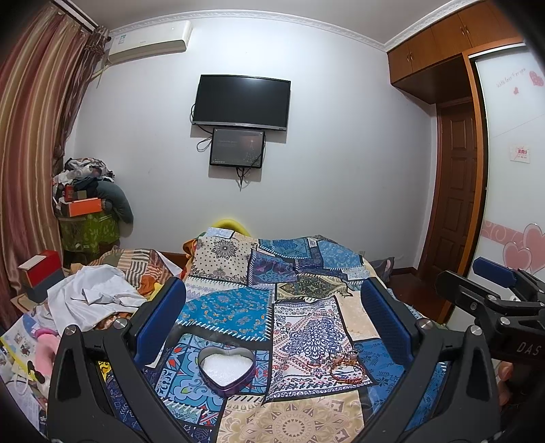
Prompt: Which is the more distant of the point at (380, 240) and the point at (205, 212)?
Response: the point at (380, 240)

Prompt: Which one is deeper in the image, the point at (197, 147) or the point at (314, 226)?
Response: I think the point at (314, 226).

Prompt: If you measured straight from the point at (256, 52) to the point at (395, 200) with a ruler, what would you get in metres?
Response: Around 1.90 metres, point to point.

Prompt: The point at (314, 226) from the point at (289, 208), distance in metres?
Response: Straight line: 0.27 metres.

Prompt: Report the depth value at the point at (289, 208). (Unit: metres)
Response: Maybe 1.71 metres.

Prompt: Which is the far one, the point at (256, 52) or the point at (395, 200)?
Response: Probably the point at (395, 200).

